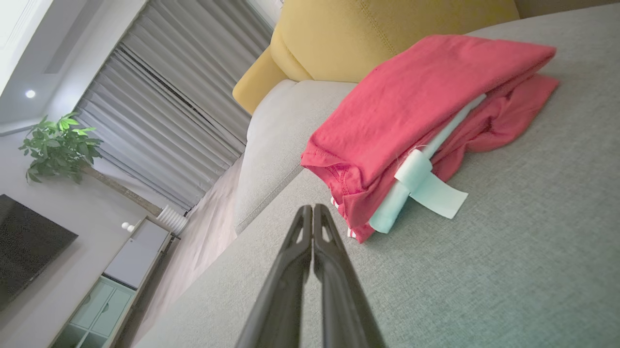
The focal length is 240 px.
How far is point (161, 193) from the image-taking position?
374.5cm

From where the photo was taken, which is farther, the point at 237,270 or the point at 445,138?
the point at 237,270

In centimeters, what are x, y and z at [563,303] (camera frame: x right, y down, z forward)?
(11.7, 5.1, 10.4)

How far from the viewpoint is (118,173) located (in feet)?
11.244

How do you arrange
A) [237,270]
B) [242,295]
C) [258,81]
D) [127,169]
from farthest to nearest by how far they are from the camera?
[127,169] > [258,81] > [237,270] > [242,295]

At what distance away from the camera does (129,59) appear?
2.968 m

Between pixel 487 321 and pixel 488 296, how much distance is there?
13 millimetres

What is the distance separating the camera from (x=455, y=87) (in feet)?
0.580

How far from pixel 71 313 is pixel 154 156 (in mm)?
2448

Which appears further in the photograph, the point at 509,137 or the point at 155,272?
the point at 155,272

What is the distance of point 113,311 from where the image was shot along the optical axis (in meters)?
1.835

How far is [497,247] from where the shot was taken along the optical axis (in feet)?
0.449

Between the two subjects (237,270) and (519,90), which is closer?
(519,90)

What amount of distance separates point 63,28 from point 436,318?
4.021 m

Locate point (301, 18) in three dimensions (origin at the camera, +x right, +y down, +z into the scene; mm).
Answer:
(-31, -570, 767)

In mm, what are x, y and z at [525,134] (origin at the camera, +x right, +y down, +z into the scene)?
(156, -43, 168)

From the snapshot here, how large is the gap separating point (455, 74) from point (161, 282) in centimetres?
282.3

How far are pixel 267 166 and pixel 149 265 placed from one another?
2381mm

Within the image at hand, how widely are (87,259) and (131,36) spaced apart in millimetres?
2685

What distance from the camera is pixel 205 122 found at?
344.9 cm

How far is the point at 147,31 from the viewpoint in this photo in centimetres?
288.3

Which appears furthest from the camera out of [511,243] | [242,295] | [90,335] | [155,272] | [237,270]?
[155,272]

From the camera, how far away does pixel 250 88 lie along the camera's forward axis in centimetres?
259.8
